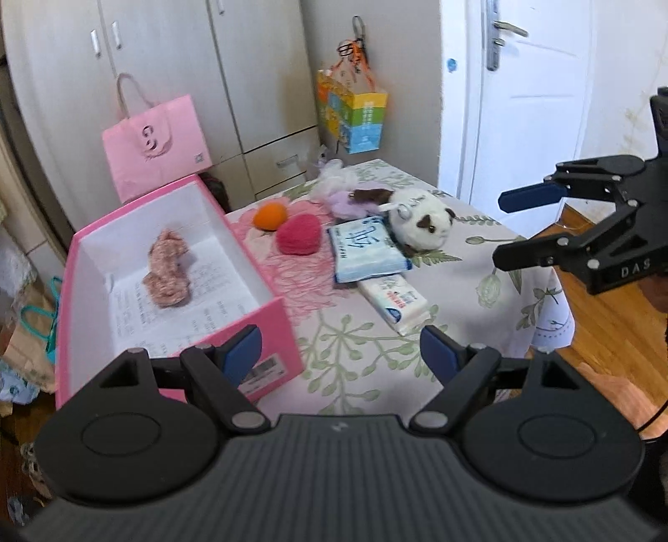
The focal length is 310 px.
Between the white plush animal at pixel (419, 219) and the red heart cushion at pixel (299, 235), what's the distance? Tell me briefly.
Around 5.9 inches, point to point.
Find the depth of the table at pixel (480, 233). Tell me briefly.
The camera is 16.0 inches from the table at pixel (480, 233).
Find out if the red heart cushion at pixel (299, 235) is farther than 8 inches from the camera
Yes.
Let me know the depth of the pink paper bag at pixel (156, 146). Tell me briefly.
Maybe 30.5 inches.
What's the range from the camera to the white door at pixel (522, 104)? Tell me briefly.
I'd estimate 30.1 inches.
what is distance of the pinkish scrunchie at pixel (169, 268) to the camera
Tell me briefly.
It's about 13.1 inches away.
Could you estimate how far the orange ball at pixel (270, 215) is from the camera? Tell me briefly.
Its depth is about 17.1 inches.
